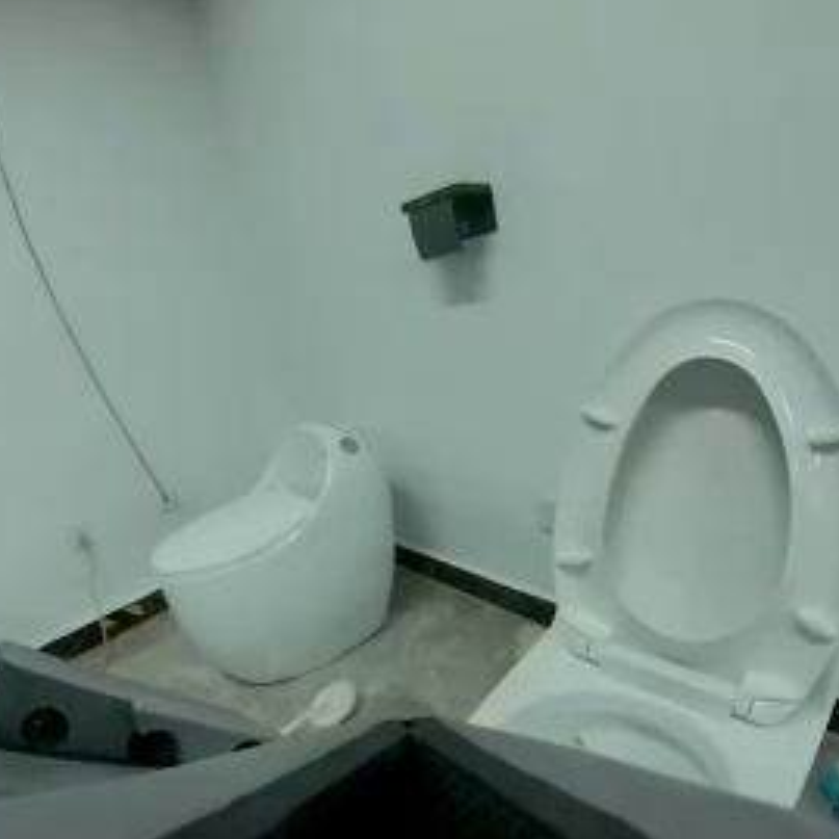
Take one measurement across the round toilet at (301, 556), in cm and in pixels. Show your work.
Physical size ≈ 66.6 cm
Opposite edges: (198, 645), (388, 483)
Apparent size = √((388 - 198)² + (645 - 483)²) = 250 px
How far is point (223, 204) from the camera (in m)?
1.588
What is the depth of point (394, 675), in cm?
120.6
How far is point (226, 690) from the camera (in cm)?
124.4
